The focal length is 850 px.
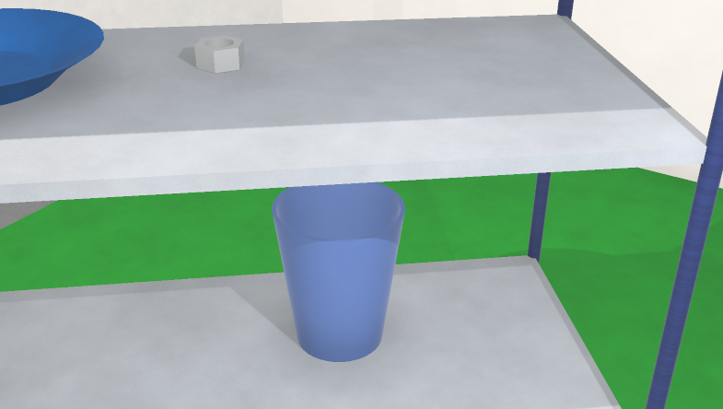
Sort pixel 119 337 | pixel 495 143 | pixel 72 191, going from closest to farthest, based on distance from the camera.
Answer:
pixel 72 191
pixel 495 143
pixel 119 337

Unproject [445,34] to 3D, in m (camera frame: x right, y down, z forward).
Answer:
(0.055, -0.112, 0.557)

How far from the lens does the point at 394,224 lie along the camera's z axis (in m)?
0.535

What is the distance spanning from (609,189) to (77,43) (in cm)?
92.7

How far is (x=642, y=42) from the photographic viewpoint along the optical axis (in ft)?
4.028

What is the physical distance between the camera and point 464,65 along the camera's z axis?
50.5 centimetres

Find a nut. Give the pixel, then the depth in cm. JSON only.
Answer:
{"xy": [219, 53], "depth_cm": 48.6}

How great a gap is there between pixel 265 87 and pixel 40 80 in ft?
0.386

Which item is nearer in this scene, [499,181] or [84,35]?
[84,35]

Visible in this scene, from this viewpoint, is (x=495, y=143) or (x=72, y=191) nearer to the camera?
(x=72, y=191)

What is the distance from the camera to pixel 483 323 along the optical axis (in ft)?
2.026

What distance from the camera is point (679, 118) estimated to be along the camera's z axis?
439 millimetres

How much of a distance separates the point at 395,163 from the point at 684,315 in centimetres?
18.8

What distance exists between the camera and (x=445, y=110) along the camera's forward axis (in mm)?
447

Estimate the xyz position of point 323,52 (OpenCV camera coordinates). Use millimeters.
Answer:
(-23, -95, 525)

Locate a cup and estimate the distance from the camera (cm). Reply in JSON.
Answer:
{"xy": [339, 270], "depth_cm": 53.0}

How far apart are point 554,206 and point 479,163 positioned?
0.834 m

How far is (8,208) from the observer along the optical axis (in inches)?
107.56

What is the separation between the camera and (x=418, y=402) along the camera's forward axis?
545 mm
